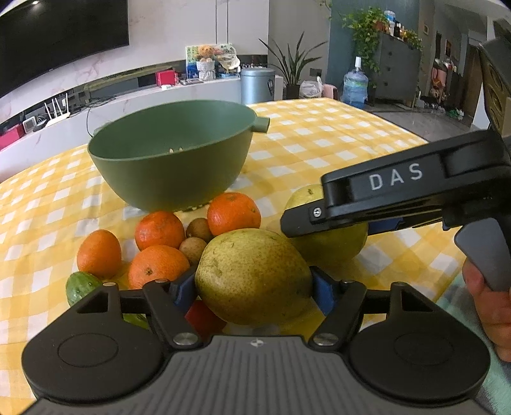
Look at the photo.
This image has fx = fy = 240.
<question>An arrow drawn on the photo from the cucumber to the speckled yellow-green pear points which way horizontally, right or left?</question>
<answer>right</answer>
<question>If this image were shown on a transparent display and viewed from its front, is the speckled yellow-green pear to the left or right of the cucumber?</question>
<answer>right</answer>
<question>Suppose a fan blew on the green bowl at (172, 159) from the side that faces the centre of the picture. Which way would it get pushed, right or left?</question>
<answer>left</answer>
